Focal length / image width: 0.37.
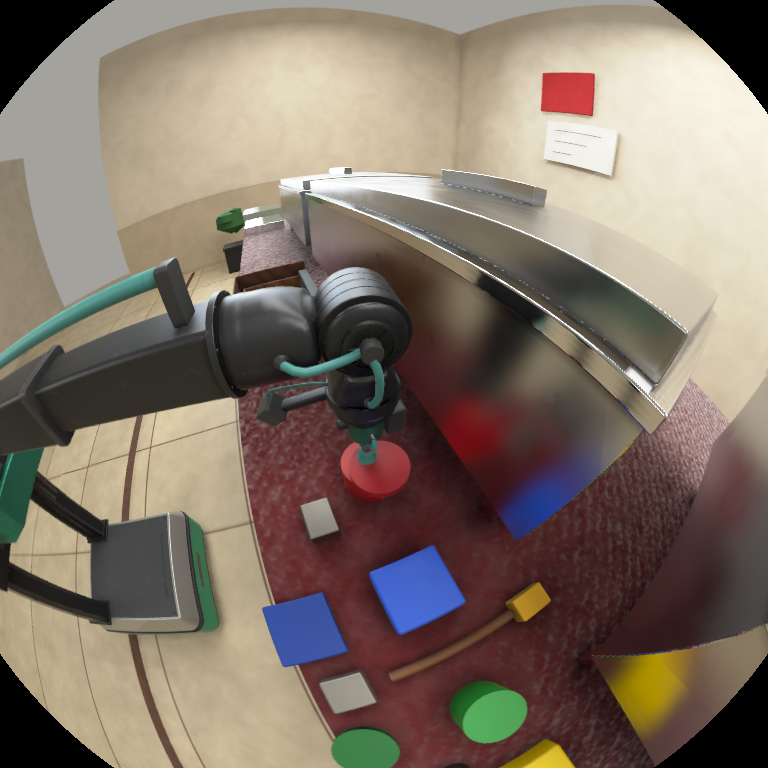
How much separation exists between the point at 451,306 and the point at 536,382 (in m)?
0.106

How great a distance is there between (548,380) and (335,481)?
32.0 centimetres

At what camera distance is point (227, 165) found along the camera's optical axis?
101.27 inches

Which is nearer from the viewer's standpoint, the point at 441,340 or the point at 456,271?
the point at 456,271

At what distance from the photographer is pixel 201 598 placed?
63.3cm

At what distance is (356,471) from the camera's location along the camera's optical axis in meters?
0.332

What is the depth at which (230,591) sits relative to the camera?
779 mm

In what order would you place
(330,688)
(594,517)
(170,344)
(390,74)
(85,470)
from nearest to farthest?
(170,344) → (330,688) → (594,517) → (85,470) → (390,74)

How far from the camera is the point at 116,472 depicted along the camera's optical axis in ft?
3.498

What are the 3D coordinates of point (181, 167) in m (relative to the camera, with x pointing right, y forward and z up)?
(-2.681, 2.264, 2.866)

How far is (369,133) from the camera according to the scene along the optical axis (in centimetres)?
300.1

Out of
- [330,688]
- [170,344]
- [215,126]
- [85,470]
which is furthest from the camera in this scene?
[215,126]

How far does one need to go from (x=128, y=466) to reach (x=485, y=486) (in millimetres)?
1817

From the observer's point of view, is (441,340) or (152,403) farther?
(441,340)

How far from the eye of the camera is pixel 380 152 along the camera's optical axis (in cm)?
327.4

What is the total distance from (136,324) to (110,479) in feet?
5.686

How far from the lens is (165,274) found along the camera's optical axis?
0.432 feet

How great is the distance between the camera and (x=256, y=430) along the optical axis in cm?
44.8

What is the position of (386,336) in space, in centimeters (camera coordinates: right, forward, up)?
(0.2, 18.4, 3.1)

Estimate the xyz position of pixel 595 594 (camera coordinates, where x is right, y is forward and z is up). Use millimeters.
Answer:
(294, 236, -293)

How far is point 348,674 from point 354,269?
1.313ft

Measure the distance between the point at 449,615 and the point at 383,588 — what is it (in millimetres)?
100

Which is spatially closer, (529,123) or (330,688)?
(330,688)
